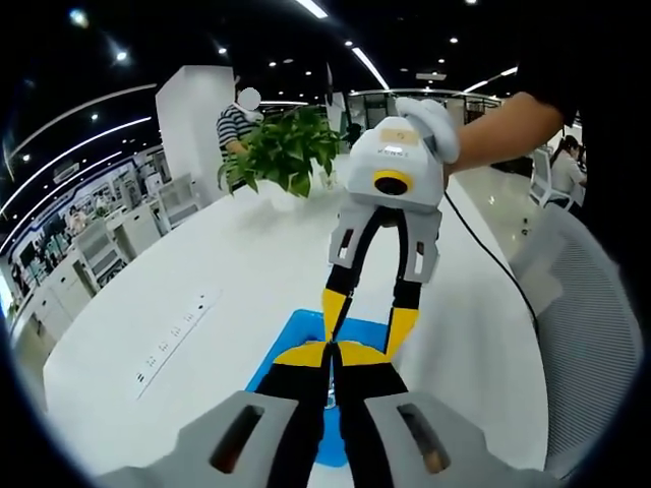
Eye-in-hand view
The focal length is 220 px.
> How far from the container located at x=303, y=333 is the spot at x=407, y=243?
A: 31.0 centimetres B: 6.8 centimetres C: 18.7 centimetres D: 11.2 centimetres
C
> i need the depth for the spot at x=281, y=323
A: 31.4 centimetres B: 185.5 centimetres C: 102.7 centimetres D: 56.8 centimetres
A
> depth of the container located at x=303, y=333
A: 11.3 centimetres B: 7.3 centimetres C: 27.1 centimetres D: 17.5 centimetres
C
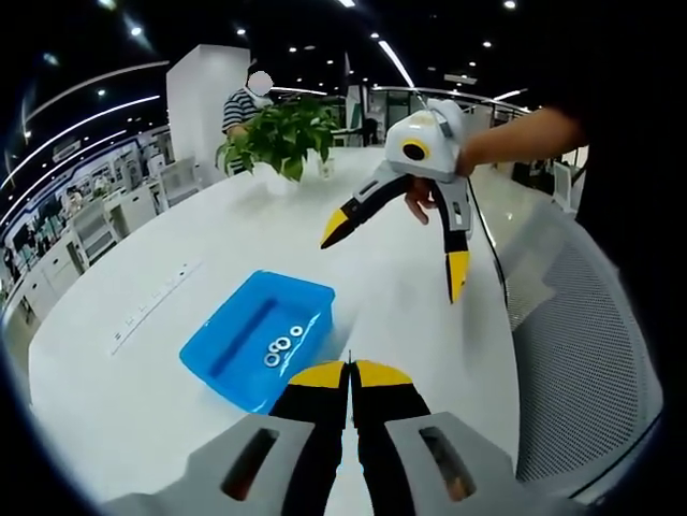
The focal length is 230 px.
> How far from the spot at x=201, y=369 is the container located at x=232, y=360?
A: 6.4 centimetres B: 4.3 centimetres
B
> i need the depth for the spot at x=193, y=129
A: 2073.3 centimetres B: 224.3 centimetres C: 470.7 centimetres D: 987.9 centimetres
B
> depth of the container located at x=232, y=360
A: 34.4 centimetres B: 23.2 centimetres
B
